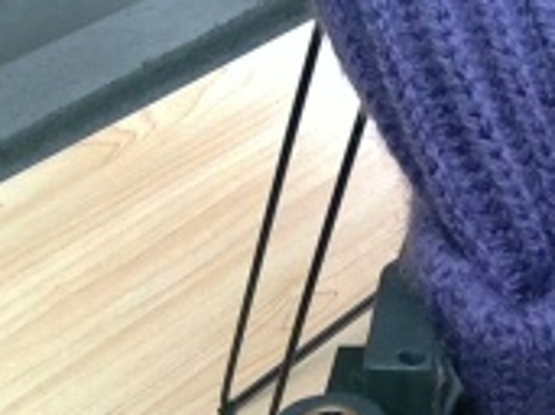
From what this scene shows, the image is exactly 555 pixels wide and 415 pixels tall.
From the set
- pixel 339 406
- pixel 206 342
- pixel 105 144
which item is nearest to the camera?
pixel 339 406

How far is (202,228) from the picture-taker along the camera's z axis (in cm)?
38.5

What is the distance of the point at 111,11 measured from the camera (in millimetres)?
1605

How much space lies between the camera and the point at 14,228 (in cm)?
40.9

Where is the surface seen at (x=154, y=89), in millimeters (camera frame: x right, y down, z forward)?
(-219, -218, 1416)

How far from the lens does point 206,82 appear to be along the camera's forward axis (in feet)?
1.527

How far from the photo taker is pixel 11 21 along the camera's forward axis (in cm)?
163.1

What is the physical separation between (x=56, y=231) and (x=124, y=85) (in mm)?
1070

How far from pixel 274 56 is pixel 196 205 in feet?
0.421

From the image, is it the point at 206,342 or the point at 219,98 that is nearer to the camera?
the point at 206,342

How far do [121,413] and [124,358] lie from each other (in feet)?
0.092

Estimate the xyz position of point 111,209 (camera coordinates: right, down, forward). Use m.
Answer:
(-0.086, 0.002, 0.406)

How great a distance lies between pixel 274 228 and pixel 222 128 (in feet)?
0.290

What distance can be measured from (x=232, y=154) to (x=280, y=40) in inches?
4.12

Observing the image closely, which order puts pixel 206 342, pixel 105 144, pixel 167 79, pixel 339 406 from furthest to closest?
pixel 167 79 → pixel 105 144 → pixel 206 342 → pixel 339 406

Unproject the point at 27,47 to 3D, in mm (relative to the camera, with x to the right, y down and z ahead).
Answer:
(-478, -313, 1560)

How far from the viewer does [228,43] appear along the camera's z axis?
1.473 meters

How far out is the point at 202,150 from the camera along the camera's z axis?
0.425 meters

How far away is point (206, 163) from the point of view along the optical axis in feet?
1.370

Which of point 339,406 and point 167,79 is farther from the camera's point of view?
point 167,79

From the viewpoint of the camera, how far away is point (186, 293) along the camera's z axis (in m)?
0.359

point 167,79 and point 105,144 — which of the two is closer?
point 105,144
